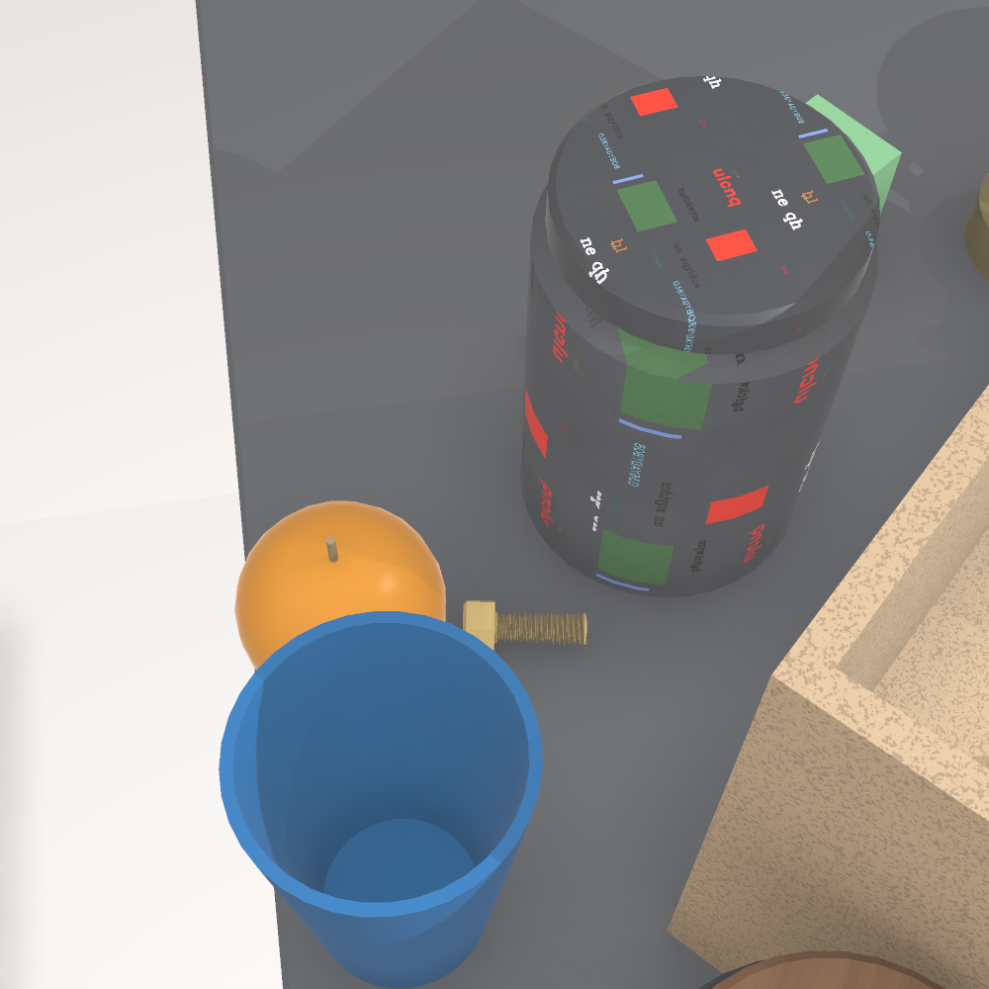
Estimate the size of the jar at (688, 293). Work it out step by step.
True size ~ 15.5 cm
Endpoints: (588, 577), (763, 85)
Size in the image = sqrt((763 - 588)**2 + (577 - 85)**2) = 522 px
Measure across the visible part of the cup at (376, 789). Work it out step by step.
True size ~ 6.9 cm
Endpoints: (225, 727), (518, 848)
Size in the image = sqrt((518 - 225)**2 + (848 - 727)**2) = 317 px
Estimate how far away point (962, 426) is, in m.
0.295
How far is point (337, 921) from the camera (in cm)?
31.6
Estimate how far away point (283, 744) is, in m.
0.356
